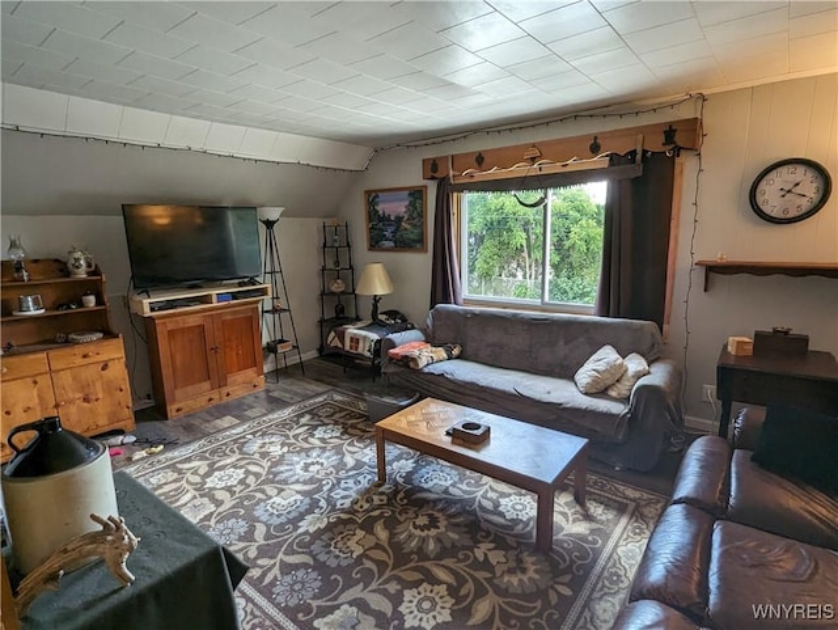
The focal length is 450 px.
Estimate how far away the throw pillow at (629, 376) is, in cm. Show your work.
Endpoints: (641, 355), (616, 398)
Physical size ≈ 32.7 cm
Size in pixels = √((641 − 616)² + (398 − 355)²) = 50 px
Depth = focal length × physical size ÷ size in pixels = 450 × 32.7 ÷ 50 = 294.3 cm
